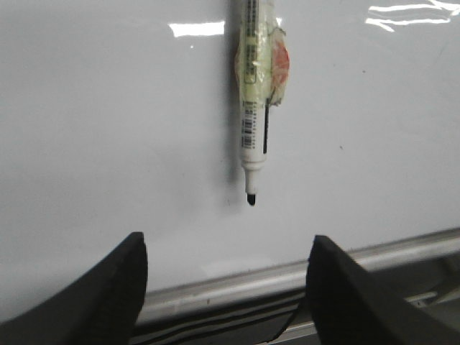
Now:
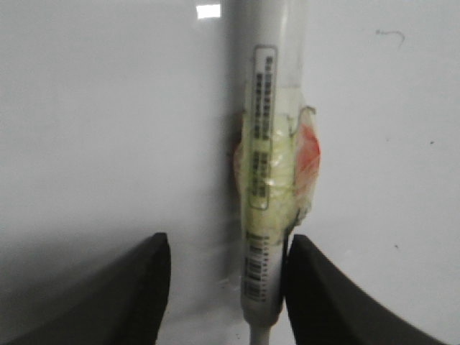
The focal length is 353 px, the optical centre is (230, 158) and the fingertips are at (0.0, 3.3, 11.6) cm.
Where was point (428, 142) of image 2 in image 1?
[361, 71]
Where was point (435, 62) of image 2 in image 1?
[364, 15]
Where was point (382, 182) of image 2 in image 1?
[331, 95]
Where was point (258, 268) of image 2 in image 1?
[250, 124]
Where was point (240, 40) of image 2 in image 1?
out of view
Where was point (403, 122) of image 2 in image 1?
[344, 54]
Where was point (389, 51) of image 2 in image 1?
[334, 4]
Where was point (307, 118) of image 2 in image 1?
[280, 36]
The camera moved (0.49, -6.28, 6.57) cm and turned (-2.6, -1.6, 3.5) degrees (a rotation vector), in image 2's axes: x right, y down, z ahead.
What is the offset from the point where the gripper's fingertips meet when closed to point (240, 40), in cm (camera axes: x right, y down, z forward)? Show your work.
Same point in image 1: out of view, so can't triangulate
Depth by eye: about 10.5 cm
Right of the camera = (x - centre x) * depth / focal length = (240 - 230) * 10.5 / 353 = 0.3 cm
Down from the camera = (y - centre y) * depth / focal length = (40 - 158) * 10.5 / 353 = -3.5 cm
From the fingertips = (right, down, depth) - fingertips = (0.3, -3.5, 10.5) - (0.0, 3.3, 11.6) = (0.3, -6.8, -1.1) cm
Would closing now pinch that exact spot? no
